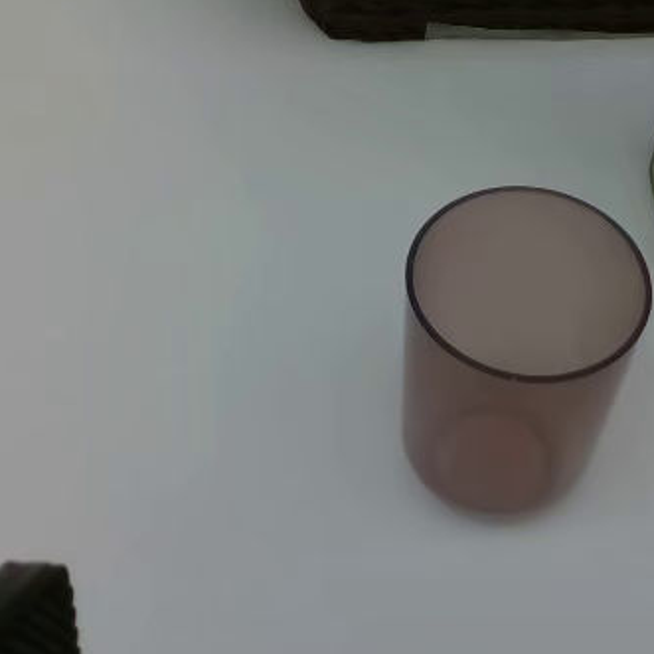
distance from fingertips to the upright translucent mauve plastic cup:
19.8 cm
